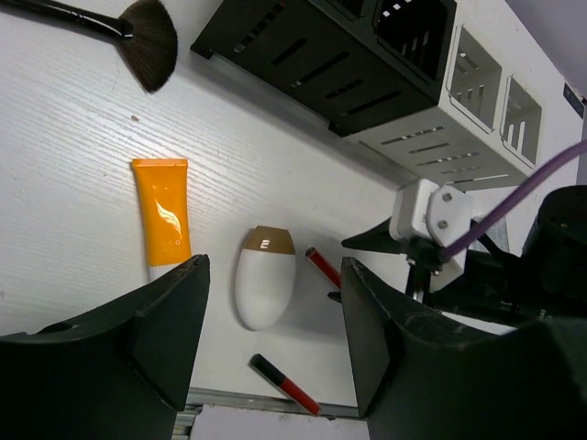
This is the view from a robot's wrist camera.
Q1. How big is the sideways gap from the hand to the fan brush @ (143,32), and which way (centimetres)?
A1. From here, 11.6 cm left.

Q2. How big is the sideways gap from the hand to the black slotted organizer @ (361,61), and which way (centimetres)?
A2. From here, 6.4 cm right.

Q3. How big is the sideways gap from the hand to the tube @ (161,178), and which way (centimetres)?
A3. From here, 10.1 cm left.

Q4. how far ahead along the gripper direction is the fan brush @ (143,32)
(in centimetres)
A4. About 23.1 cm along the axis.

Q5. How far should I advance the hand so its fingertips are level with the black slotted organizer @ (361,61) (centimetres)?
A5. The black slotted organizer @ (361,61) is 19.8 cm ahead.

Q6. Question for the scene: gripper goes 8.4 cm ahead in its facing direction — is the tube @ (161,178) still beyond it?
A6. Yes

